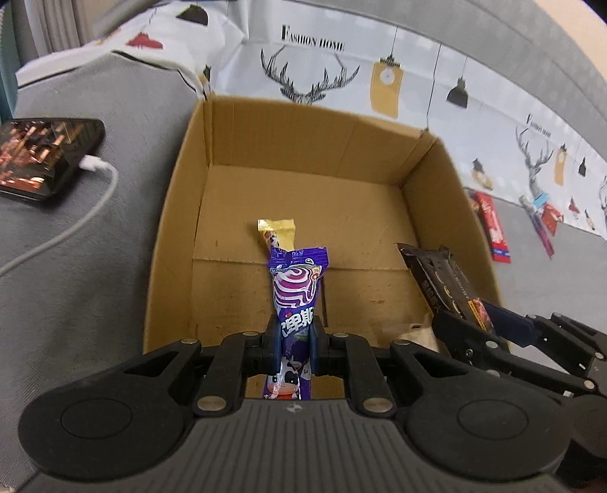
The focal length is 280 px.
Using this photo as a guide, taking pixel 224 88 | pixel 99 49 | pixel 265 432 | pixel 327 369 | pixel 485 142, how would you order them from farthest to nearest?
pixel 485 142 → pixel 224 88 → pixel 99 49 → pixel 327 369 → pixel 265 432

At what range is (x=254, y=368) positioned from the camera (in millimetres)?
95

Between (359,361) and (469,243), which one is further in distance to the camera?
(469,243)

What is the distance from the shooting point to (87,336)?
13.4 centimetres

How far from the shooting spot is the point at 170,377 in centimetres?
6.7

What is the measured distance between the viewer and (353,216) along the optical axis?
1.106 ft

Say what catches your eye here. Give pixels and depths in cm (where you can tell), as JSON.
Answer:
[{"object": "phone", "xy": [42, 156]}, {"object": "purple candy packet", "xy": [298, 292], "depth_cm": 14.7}, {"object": "red snack packet", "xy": [493, 228], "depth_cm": 40.5}, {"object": "yellow snack bar", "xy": [277, 233], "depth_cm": 27.6}, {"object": "open cardboard box", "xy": [178, 212], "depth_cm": 21.1}, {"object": "white charging cable", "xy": [76, 224]}]

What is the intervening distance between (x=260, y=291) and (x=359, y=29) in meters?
0.470

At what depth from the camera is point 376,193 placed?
36.1 centimetres

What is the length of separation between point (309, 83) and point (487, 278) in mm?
419

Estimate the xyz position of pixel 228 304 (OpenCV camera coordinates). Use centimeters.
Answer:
(-6.4, 4.9, 25.9)

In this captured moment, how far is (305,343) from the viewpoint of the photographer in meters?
0.131

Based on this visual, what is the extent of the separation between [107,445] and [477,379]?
3.65 inches

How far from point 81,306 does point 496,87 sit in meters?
0.752

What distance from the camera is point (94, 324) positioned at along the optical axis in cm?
14.1

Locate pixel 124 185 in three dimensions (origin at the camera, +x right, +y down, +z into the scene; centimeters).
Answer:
(-12.3, -4.8, 17.2)

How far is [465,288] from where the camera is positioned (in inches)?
6.72

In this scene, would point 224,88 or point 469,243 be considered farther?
point 224,88
